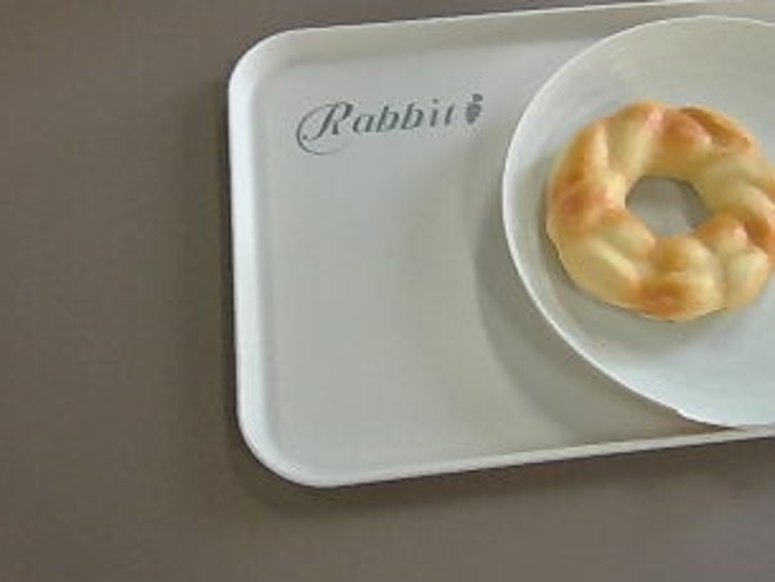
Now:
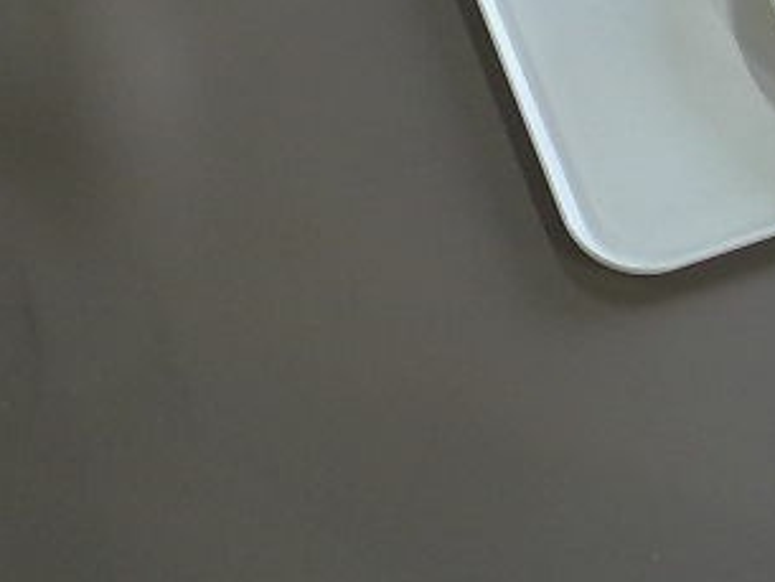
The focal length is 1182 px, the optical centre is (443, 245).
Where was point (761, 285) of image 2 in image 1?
[424, 524]
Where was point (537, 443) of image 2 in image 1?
out of view
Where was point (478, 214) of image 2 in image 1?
[167, 385]
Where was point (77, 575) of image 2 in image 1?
out of view
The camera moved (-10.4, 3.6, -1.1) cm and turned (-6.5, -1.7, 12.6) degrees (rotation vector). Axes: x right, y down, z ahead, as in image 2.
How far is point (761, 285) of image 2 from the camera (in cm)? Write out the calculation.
Match in image 1: (424, 524)
Lens distortion: small
Corrected for the turn = (424, 524) rotated by (6.5, 1.7, -12.6) degrees = (504, 380)
Disparity in x = 504 - 761 = -257 px
Pixels from centre = 504 - 443 = 61 px
Depth = (focal length * move right - pixels from centre * move ahead) / disparity = (1182 * (-10.4) - 61 * (-1.1)) / (-257) = (-12292.8 - (-67.1)) / (-257) = -12225.7 / (-257) = 47.6 cm
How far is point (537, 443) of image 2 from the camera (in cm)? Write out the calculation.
Match in image 1: out of view, so can't triangulate
Estimated depth ≈ 46.0 cm
